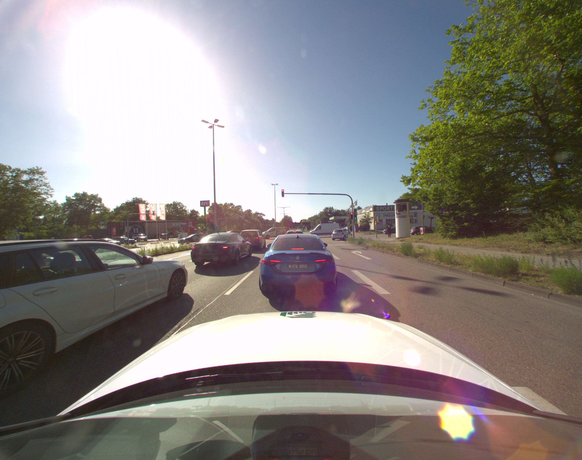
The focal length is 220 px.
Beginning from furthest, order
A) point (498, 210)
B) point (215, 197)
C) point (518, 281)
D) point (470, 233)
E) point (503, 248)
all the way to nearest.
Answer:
point (215, 197) → point (470, 233) → point (498, 210) → point (503, 248) → point (518, 281)

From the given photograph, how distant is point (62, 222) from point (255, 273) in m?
109

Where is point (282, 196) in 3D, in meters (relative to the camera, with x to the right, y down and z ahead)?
(-1.44, -3.60, 24.53)

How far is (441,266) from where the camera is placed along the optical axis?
8.25 m

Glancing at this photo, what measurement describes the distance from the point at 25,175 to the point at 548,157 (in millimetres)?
39572

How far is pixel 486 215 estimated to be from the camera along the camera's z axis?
48.1 ft

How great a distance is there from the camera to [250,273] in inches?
300

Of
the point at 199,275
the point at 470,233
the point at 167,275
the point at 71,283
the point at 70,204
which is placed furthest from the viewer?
the point at 70,204

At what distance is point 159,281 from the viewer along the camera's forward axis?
431 cm

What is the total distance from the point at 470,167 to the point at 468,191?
142cm

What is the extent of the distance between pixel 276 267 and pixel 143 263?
8.36ft

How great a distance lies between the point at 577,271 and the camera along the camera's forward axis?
4514mm

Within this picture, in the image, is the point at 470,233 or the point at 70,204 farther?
the point at 70,204

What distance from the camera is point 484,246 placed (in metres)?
11.5

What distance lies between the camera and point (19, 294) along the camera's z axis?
7.19 ft

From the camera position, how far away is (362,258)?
1130 centimetres

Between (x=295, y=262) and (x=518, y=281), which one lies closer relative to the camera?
(x=295, y=262)

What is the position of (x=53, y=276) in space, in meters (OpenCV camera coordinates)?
(-2.81, 0.54, 2.53)

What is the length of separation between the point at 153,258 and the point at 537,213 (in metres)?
15.4

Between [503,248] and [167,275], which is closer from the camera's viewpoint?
[167,275]

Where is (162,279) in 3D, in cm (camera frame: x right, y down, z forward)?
(-268, 100, 440)

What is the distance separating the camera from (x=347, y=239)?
84.7ft

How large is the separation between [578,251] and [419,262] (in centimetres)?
509
